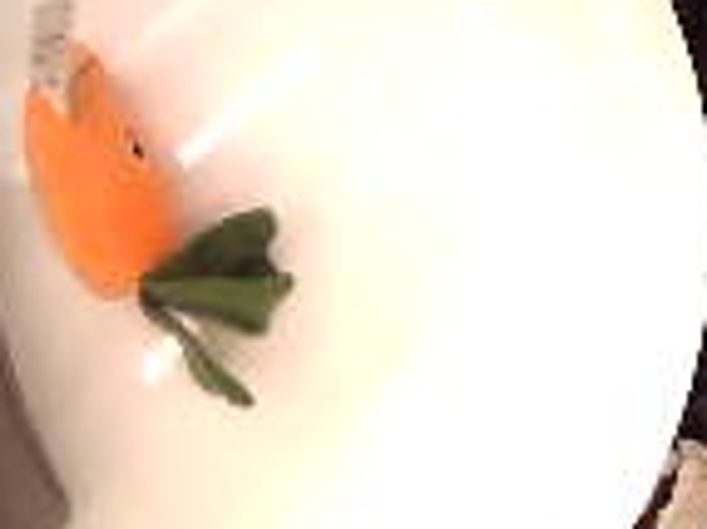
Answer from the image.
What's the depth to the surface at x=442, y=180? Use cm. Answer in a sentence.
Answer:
From where the picture was taken, the surface at x=442, y=180 is about 20.1 cm away.
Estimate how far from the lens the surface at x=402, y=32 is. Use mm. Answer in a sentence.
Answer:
The surface at x=402, y=32 lies at roughly 201 mm from the camera.
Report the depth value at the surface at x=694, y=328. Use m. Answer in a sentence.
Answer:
The surface at x=694, y=328 sits 0.201 m from the camera.
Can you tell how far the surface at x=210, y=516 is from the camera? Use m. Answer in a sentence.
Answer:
Looking through the camera, the surface at x=210, y=516 is about 0.196 m away.
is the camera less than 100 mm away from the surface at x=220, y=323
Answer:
No.
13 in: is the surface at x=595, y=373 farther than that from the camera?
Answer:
No.
